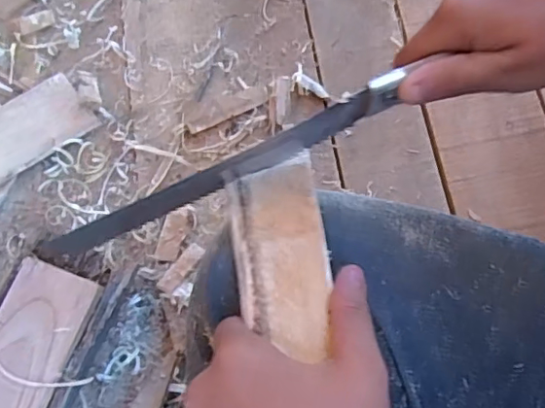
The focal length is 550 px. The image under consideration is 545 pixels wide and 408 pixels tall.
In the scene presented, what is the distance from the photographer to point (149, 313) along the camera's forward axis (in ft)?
1.532

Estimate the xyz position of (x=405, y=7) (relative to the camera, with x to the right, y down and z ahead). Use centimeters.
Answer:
(13.4, -19.9, 54.6)

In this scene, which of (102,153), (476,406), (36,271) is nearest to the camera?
(476,406)

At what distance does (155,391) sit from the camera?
16.81 inches

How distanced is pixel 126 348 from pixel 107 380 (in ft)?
0.090

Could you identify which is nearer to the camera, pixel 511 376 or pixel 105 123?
pixel 511 376

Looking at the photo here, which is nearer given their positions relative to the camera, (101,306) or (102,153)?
(101,306)

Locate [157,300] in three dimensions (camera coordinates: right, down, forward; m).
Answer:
(-0.096, 0.081, 0.466)

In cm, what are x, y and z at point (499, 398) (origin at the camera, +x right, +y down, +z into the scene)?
(11.1, 9.5, 27.0)

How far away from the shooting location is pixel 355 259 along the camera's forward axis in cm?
28.5

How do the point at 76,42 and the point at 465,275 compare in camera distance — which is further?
the point at 76,42

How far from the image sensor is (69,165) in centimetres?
50.2

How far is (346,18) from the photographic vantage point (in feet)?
1.784

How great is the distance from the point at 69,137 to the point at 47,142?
0.064 feet

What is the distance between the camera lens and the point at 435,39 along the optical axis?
26.4 cm

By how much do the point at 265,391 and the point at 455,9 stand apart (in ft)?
0.628

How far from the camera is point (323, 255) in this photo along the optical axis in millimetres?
280

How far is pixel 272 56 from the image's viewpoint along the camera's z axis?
53.6 centimetres

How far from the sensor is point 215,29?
54.2cm

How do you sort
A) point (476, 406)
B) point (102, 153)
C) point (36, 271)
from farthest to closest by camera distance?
point (102, 153) > point (36, 271) > point (476, 406)

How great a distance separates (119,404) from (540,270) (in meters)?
0.330

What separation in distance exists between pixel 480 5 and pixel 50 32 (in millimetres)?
446

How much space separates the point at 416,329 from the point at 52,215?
340 mm
